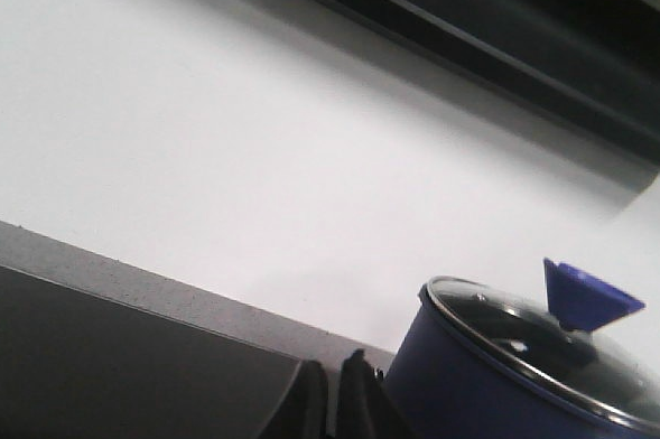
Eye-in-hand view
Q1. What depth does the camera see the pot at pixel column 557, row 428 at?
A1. 10 in.

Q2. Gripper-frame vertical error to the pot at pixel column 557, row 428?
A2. 4 in down.

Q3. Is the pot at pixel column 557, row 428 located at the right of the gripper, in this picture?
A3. Yes.

